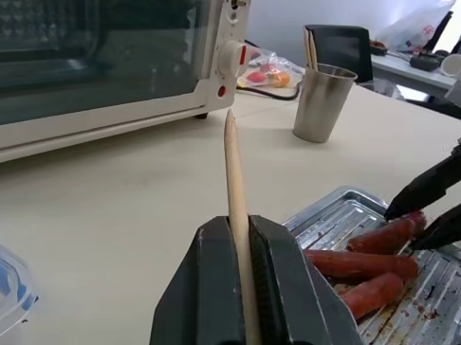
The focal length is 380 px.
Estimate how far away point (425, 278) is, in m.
0.280
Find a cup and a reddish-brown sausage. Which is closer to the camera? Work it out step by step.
Cup: at (326, 85), depth ≈ 46.8 cm
Reddish-brown sausage: at (341, 265), depth ≈ 25.8 cm
Comparison: 25.8 < 46.8
Closer to the camera: reddish-brown sausage
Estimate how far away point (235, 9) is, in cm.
41.6
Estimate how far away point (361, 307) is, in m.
0.234
